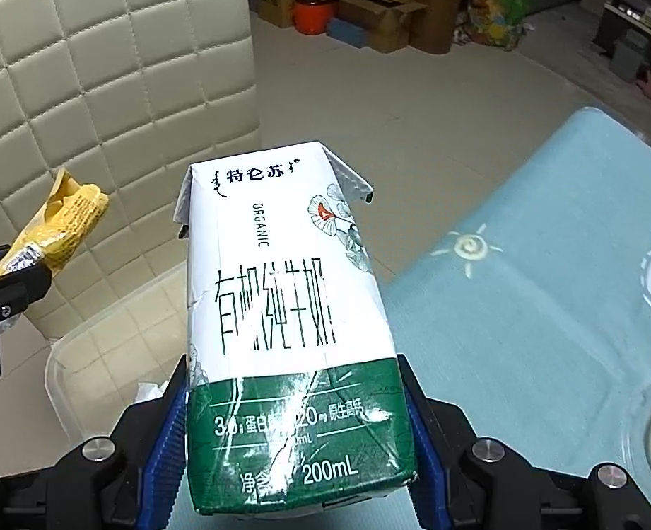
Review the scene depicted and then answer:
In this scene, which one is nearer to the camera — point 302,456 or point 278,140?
point 302,456

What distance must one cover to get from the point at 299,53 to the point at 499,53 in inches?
44.76

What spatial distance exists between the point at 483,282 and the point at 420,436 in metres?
0.20

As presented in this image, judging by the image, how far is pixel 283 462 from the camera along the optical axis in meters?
0.08

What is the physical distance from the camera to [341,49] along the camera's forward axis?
1.96m

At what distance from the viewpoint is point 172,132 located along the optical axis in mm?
457

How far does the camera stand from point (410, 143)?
5.066ft

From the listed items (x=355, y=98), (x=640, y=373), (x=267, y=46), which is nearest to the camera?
(x=640, y=373)

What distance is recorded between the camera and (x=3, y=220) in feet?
1.19

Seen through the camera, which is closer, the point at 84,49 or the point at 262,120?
the point at 84,49

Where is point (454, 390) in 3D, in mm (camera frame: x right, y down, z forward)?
(71, 67, 224)

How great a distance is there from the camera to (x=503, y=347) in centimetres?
24.0

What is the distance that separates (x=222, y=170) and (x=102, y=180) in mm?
388

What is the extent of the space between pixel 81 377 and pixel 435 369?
14.31 inches

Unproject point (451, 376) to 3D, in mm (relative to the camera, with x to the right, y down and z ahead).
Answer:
(70, 61, 228)

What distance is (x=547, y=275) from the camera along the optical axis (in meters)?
0.27

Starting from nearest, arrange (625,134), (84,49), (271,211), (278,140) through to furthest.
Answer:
1. (271,211)
2. (84,49)
3. (625,134)
4. (278,140)

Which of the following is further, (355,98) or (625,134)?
(355,98)

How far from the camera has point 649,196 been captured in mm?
334

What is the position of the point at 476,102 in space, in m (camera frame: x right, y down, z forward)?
(0.680, -0.714, 1.761)

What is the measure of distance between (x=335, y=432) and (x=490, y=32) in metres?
2.56

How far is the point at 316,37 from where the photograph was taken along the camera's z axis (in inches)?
80.08

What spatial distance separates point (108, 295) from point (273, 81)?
57.57 inches
